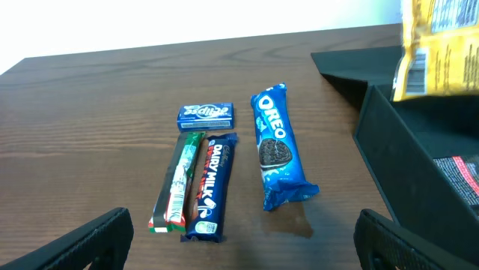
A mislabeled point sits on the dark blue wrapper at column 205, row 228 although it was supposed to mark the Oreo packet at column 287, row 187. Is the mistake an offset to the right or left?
left

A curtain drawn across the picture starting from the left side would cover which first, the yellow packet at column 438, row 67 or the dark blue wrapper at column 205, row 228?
the dark blue wrapper

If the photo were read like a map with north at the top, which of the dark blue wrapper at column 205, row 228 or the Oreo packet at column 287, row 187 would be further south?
the dark blue wrapper

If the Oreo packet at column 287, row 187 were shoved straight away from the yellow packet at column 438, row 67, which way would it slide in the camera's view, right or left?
left

